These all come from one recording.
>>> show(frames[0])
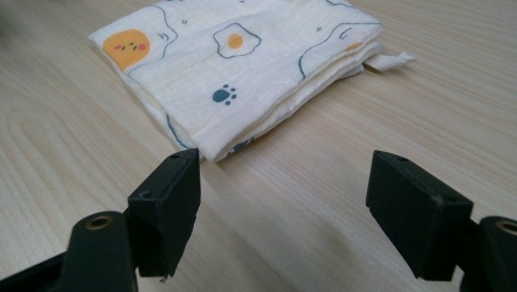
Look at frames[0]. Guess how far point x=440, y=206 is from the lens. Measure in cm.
About 6.3 centimetres.
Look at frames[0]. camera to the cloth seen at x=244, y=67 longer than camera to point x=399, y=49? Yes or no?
No.
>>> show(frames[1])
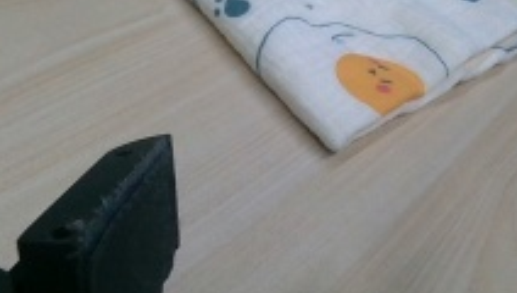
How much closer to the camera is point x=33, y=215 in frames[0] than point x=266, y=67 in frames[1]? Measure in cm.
7.4 centimetres.
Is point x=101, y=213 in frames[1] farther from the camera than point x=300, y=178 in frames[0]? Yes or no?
No.
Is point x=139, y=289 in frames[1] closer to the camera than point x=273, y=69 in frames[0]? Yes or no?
Yes.
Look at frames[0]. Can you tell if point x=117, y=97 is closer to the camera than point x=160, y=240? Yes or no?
No.
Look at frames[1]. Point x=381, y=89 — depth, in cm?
About 19.7 centimetres.
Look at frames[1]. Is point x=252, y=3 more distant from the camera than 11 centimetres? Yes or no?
Yes.
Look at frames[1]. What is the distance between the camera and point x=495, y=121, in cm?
About 21.2 centimetres.
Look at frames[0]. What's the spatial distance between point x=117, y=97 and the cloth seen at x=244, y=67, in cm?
About 8.2 centimetres.
